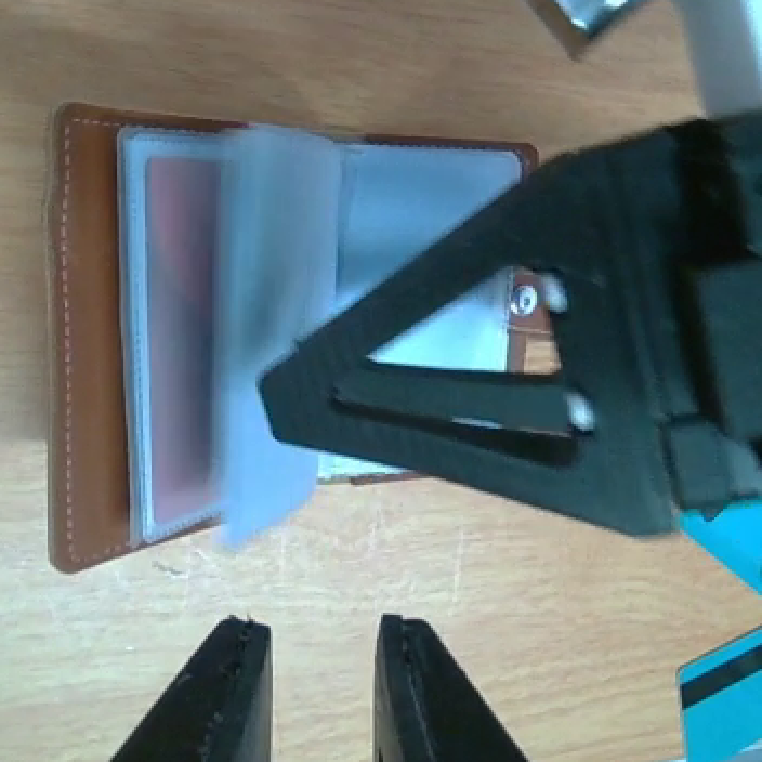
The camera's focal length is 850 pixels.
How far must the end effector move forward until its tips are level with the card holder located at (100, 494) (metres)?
0.086 m forward.

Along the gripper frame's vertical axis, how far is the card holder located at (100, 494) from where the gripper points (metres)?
It's 0.037 m down.

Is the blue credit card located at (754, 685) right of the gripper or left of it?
My answer: right.

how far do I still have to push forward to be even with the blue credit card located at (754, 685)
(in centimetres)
About 18.6 cm, forward only.

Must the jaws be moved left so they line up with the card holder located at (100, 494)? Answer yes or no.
yes

